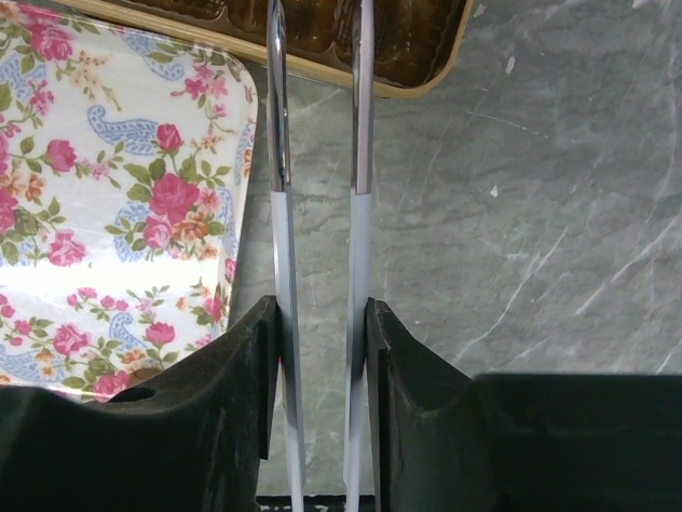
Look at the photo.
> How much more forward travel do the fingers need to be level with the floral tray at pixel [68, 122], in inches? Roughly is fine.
4 in
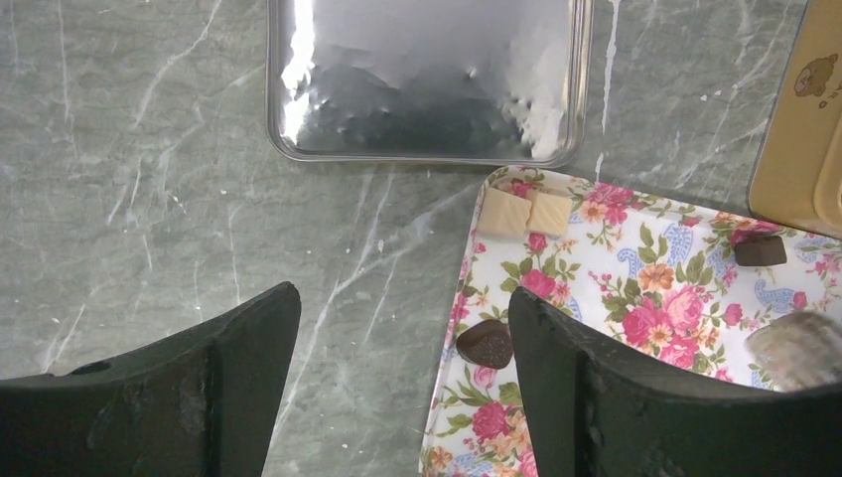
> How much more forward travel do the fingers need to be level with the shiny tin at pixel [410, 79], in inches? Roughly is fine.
6 in
